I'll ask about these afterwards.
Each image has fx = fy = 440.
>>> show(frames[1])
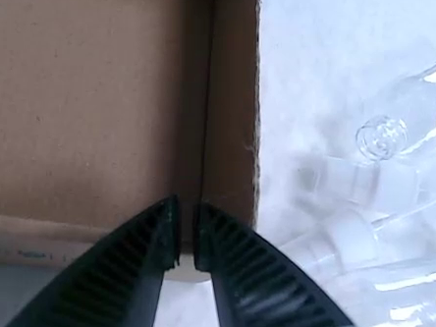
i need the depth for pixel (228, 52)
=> 20.4 cm
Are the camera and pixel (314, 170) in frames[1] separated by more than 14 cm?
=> Yes
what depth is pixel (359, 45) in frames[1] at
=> 27.9 cm
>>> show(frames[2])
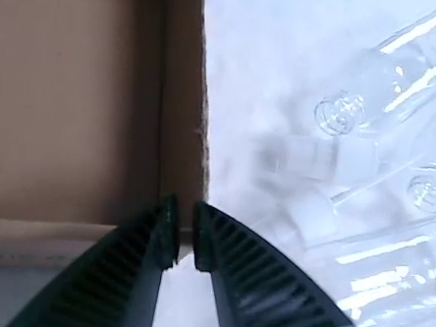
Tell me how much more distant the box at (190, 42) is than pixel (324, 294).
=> 8.1 cm
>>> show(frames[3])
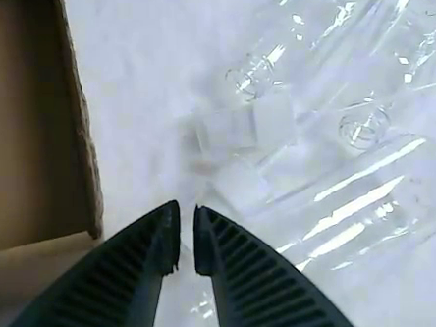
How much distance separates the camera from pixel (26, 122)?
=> 21.0 cm
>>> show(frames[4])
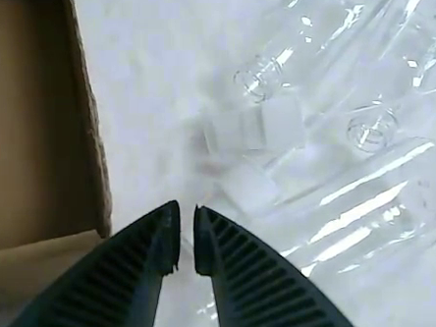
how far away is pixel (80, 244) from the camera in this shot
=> 14.3 cm
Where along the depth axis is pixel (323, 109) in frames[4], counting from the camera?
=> 23.4 cm
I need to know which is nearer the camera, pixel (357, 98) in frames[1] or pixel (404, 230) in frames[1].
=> Pixel (404, 230) in frames[1]
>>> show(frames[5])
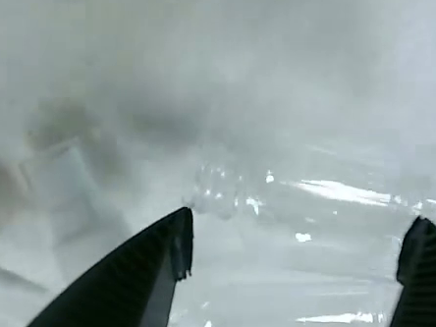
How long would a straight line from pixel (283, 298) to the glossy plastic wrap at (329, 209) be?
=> 4.1 cm
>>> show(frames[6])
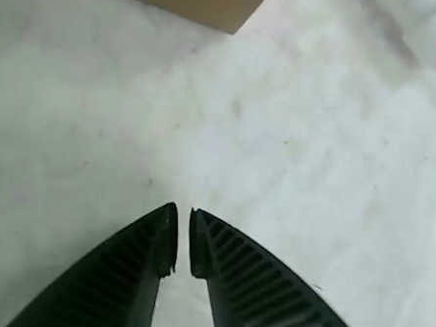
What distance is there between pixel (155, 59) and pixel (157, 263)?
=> 7.6 cm
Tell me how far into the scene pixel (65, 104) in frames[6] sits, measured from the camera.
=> 15.2 cm
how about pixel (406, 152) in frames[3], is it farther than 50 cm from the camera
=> No
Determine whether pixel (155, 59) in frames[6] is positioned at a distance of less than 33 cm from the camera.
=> Yes
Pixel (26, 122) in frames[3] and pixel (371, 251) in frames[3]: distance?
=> 17.2 cm
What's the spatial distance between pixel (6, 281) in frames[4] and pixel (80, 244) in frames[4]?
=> 3.1 cm
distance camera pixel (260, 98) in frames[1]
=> 24.0 cm
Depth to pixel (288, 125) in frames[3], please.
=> 21.3 cm
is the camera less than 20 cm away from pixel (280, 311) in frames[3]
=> Yes
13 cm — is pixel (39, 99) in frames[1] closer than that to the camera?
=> No
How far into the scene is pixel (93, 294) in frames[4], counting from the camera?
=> 9.6 cm
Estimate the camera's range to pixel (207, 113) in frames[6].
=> 16.0 cm
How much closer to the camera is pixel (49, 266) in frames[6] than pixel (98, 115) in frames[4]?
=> 7.3 cm
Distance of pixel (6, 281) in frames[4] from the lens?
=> 15.0 cm
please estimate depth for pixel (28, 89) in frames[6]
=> 15.0 cm
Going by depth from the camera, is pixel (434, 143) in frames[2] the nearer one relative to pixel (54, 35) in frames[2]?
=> No
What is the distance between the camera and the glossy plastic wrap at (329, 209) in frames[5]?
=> 16.2 cm
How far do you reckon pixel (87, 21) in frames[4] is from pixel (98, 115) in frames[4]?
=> 6.5 cm
